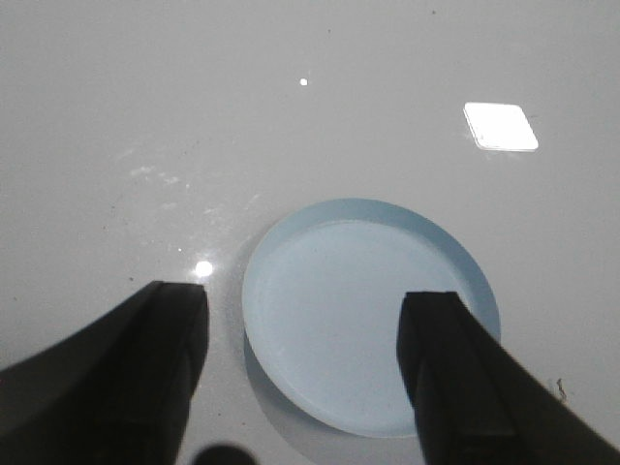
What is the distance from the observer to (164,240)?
0.369m

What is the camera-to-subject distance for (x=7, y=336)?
311 millimetres

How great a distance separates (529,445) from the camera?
67mm

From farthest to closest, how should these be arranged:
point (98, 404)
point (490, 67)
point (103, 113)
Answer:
point (490, 67), point (103, 113), point (98, 404)

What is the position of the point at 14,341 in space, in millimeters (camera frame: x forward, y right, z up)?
(309, -192, -84)

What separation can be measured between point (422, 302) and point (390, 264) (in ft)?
0.913

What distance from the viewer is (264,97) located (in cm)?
49.2

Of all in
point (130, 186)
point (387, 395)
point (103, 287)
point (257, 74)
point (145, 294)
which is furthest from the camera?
point (257, 74)

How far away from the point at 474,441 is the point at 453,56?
576 millimetres

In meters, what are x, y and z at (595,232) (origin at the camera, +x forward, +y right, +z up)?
(0.429, 0.255, -0.019)

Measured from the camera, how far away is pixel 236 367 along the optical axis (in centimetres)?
31.5

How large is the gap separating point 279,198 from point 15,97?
269mm

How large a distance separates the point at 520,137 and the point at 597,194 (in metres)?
0.092

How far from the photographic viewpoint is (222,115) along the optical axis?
18.36 inches

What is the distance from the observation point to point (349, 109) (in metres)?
0.495

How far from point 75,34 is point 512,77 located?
49.8cm

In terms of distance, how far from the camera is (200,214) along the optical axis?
38.9 centimetres

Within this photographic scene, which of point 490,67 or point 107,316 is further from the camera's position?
point 490,67

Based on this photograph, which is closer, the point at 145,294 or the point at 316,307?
the point at 145,294

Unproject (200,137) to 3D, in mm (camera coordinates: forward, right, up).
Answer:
(445, -104, 69)

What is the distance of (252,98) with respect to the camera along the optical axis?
488 millimetres

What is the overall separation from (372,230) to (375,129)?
0.128 metres

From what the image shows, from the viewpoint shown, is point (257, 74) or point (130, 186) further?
point (257, 74)
